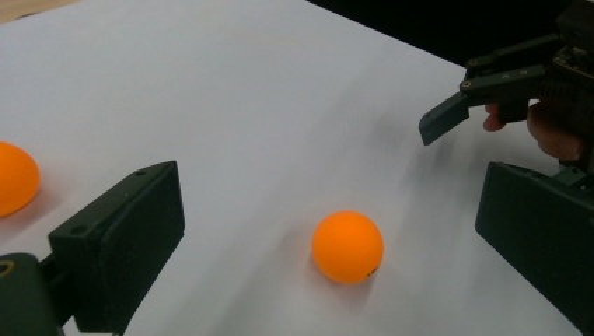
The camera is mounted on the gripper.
Question: For a two-finger grasp, how wide is the orange ball at (348, 241)?
Answer: About 3.7 cm

Question: I want to know how far the orange ball at (348, 241) is from the camera.
Answer: About 15.8 cm

